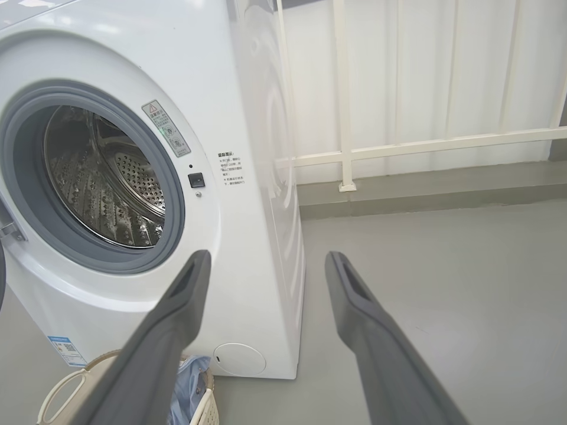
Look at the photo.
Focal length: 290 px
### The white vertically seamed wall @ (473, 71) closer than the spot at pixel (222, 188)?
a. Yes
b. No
b

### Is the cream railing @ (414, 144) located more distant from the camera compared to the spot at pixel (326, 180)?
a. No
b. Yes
a

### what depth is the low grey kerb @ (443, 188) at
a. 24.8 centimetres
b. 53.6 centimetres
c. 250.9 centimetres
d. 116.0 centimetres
d

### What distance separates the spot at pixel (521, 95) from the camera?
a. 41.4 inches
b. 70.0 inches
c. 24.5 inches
a

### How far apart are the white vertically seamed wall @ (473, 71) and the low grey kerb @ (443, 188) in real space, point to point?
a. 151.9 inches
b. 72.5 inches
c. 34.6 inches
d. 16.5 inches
d

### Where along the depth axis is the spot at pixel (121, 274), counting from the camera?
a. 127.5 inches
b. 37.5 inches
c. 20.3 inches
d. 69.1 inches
c

